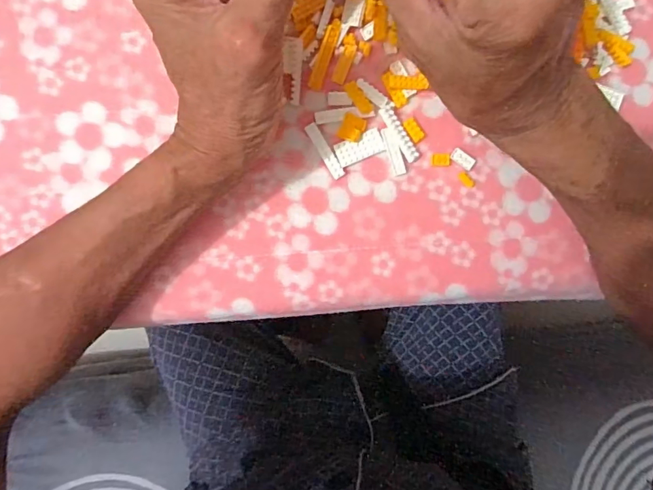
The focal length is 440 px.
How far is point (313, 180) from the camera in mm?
299

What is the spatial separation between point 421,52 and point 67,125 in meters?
0.23

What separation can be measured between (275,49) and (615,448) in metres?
0.67

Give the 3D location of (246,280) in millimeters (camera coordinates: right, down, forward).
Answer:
(-54, 24, 298)

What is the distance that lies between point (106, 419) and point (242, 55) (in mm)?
627

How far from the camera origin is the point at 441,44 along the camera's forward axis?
0.642ft

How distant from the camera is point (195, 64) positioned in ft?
0.65

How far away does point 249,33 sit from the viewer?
18.0 centimetres

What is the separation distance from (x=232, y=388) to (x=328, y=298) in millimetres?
282

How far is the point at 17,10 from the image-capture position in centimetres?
29.2

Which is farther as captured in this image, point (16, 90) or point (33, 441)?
point (33, 441)

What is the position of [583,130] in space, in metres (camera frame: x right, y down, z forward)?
(0.132, -0.059, 0.228)

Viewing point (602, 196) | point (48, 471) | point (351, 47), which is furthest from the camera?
point (48, 471)

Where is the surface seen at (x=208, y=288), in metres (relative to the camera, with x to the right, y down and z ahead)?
(-0.079, 0.029, 0.298)

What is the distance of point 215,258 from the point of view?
0.977 ft

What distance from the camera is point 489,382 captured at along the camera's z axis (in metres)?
0.52

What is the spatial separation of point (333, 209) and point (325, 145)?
0.04 meters

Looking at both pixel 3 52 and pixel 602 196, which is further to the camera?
pixel 3 52

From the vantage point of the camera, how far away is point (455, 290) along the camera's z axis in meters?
0.31

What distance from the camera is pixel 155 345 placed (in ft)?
1.73

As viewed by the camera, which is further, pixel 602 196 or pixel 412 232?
pixel 412 232

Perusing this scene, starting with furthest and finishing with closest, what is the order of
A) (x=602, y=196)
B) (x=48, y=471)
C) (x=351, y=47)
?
(x=48, y=471)
(x=351, y=47)
(x=602, y=196)

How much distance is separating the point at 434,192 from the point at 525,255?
7.8 centimetres
